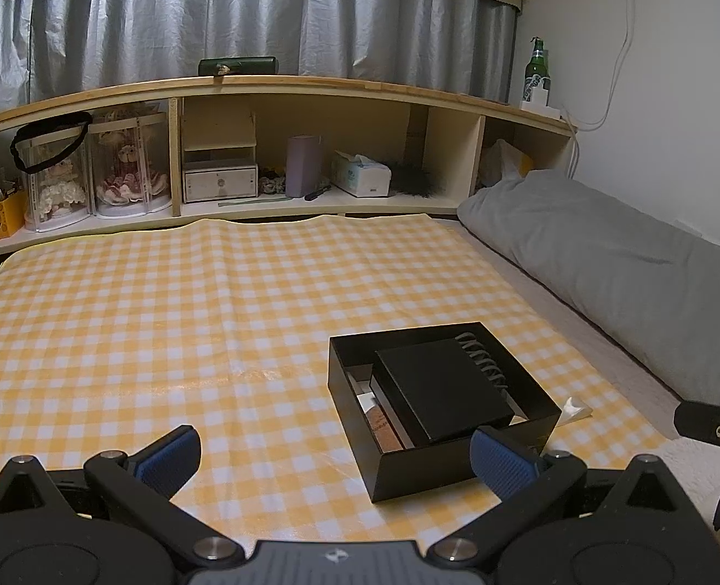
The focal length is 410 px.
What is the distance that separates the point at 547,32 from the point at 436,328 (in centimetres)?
114.3

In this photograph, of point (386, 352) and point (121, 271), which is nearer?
point (386, 352)

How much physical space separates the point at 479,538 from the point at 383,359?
1.075ft

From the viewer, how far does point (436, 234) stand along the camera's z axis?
0.87 m

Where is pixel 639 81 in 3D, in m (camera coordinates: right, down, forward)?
(0.723, -0.563, 0.768)

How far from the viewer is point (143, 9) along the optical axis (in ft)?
2.43

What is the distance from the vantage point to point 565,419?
16.98 inches

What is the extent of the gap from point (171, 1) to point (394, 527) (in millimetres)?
1175

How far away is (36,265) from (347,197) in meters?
0.70

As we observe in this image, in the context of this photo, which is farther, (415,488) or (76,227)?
(76,227)

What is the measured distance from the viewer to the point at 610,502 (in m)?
0.07

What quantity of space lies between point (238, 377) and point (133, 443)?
0.491 feet

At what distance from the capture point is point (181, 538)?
5.7 centimetres

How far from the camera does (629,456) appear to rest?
1.254 ft

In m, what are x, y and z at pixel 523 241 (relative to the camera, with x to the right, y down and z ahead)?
(0.337, -0.111, 0.796)

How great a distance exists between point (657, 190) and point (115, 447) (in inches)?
46.02

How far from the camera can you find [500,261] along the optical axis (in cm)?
83.0

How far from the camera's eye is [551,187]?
902mm

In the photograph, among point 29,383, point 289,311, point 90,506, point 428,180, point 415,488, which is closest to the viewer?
point 90,506

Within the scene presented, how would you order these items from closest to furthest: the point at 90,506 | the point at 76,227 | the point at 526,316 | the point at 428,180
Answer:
the point at 90,506
the point at 526,316
the point at 76,227
the point at 428,180

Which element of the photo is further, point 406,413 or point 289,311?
point 289,311

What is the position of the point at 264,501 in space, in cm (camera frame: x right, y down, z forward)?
(-8.2, 18.1, 31.5)

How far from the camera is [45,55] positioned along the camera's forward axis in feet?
2.33
